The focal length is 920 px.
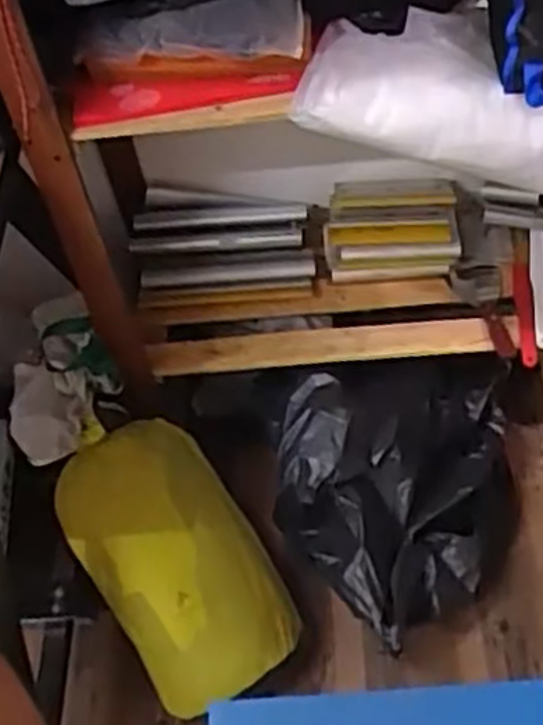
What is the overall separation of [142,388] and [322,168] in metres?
0.51

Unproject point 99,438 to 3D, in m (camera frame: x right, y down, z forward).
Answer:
(-0.264, 0.114, 1.423)

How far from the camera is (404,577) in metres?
1.51

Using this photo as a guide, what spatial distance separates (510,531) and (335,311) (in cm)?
46.8

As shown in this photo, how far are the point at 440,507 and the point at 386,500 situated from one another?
3.49 inches

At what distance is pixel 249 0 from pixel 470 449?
33.36 inches

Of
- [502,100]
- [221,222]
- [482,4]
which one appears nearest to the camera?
[502,100]

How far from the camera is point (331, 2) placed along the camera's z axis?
45.81 inches

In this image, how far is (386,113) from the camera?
113.3cm

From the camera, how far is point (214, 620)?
136.5 centimetres

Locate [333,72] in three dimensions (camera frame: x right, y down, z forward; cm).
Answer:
(8.0, -36.8, 113.7)

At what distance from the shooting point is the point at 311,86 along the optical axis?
1.15 meters

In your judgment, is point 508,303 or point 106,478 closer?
point 106,478

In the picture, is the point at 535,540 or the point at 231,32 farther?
the point at 535,540

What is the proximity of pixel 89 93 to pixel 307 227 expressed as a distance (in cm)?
57.9

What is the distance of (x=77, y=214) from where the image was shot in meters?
1.27

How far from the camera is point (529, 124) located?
1.08 meters

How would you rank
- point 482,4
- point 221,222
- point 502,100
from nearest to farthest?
point 502,100 → point 482,4 → point 221,222

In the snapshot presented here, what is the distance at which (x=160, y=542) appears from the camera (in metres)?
1.37

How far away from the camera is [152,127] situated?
3.883ft

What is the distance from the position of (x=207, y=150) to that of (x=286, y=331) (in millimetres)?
360

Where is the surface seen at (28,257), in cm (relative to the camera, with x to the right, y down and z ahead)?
(-43.2, -18.7, 161.5)
